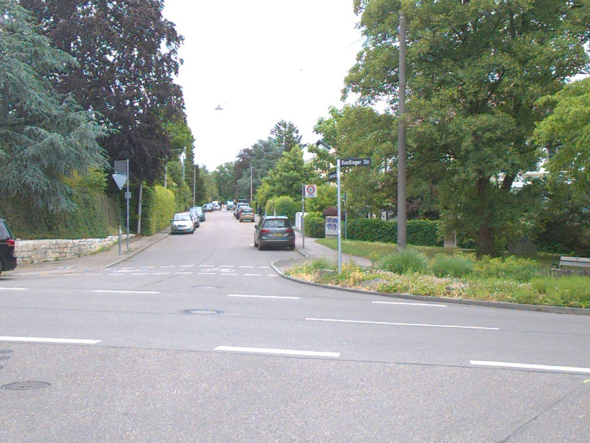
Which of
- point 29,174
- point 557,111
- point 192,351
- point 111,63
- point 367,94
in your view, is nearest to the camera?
point 192,351

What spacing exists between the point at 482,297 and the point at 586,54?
14.4 m

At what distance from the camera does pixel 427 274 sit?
16898 millimetres

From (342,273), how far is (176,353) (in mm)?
10055

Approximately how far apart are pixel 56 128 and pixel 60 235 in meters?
4.18

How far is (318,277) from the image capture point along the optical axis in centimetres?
1854

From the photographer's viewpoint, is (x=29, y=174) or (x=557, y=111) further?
(x=29, y=174)

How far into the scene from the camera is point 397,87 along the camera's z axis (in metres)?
31.9

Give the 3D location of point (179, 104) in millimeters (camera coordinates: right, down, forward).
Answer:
(-7269, -7023, 44409)

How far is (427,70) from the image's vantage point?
27974 millimetres

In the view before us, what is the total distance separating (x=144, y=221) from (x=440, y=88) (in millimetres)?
24942

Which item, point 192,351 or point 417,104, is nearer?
point 192,351

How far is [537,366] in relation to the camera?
7.65 meters

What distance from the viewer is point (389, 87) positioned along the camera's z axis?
30333mm

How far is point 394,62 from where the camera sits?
28.4m

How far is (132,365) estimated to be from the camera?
7.21 metres

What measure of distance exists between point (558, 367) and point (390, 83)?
81.1 feet

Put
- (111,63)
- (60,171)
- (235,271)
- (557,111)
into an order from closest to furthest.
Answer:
(557,111) → (235,271) → (60,171) → (111,63)

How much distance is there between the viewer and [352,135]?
108 feet

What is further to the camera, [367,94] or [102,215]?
[102,215]

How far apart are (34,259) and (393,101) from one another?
16.0 meters

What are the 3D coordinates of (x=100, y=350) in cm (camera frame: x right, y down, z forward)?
(-224, 141, 809)

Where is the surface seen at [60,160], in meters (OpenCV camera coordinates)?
(-9.00, -2.22, 26.98)
